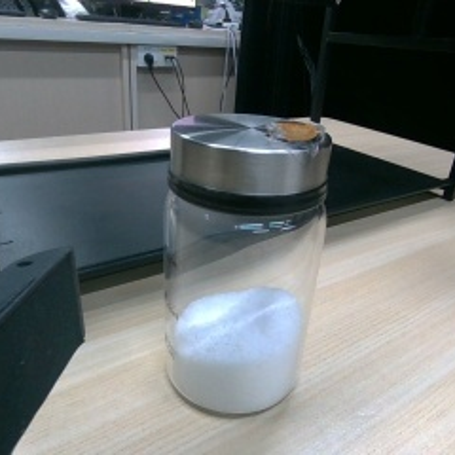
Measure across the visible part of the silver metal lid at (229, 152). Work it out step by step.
Actual size ≈ 5.1 cm
Edges: (171, 148), (326, 161)
Size in the image = √((326 - 171)² + (161 - 148)²) = 156 px
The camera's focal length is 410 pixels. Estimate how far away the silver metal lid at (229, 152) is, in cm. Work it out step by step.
Distance from the camera = focal length × actual size / size in the image = 410 × 5.1 / 156 = 13.4 cm
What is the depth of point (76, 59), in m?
1.575
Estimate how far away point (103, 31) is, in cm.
156.6
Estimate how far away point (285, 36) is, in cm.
130.1
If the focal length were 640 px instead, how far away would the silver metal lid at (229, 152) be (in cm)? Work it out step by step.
Distance from the camera = focal length × actual size / size in the image = 640 × 5.1 / 156 = 20.9 cm
